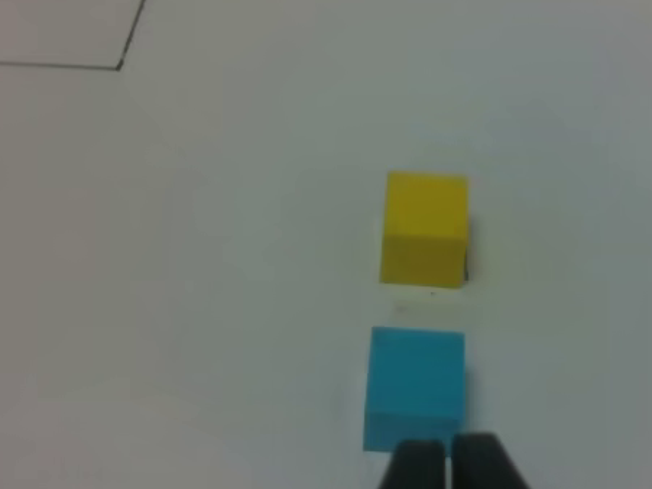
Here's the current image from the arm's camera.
Operator: Is the gap between the gripper fingertips and the blue cube at (x=415, y=389) larger than 9.7 cm, measured in a straight line? Return a boolean.
Robot: true
Operator: so is the yellow cube at (x=422, y=230) more than 40 cm from the fingertips in a straight line or what? Return a boolean.
Robot: false
